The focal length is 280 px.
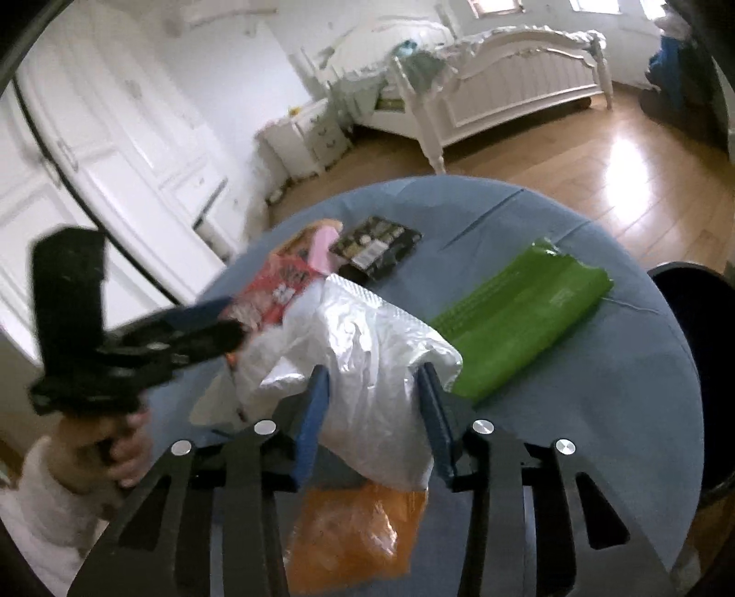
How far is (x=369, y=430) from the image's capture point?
109 mm

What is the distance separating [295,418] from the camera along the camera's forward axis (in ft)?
0.276

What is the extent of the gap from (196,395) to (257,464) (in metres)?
0.249

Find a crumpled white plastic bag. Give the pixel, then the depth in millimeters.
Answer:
(362,348), 123 millimeters

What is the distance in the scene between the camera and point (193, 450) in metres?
0.065

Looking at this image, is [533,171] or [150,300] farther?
[533,171]

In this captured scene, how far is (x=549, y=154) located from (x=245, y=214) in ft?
5.625

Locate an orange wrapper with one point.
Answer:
(353,532)

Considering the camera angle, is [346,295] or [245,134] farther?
[245,134]

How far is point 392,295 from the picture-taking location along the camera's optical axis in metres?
0.216

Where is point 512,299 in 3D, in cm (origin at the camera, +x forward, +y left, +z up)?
(15.2, -8.4, 0.4)

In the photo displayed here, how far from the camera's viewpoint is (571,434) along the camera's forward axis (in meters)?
0.102

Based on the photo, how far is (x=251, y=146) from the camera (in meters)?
2.114

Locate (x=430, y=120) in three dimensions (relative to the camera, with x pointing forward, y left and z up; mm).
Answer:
(1156, -301, 917)

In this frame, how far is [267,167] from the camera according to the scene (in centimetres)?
228.2

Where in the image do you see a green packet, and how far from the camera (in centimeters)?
(519,312), 14.5 centimeters

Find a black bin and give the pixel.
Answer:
(703,348)

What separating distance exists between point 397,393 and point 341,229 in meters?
0.217

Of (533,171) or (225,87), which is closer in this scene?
(533,171)

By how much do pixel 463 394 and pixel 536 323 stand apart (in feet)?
0.182

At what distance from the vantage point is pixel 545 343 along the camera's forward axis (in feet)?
0.424
